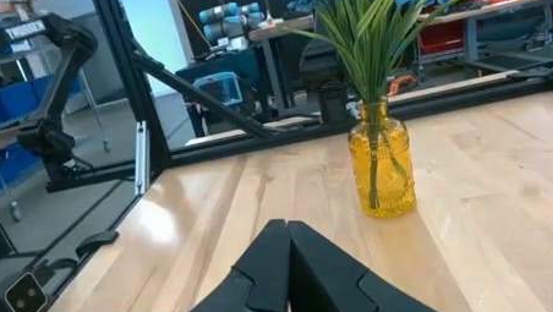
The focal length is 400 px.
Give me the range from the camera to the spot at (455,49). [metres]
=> Roughly 3.322m from the viewpoint.
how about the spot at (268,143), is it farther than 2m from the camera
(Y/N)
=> N
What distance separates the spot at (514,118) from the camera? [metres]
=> 0.630m from the camera.
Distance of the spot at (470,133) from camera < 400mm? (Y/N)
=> N
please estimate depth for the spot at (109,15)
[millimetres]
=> It's 696mm away.
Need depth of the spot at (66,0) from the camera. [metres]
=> Somewhere near 4.319m.
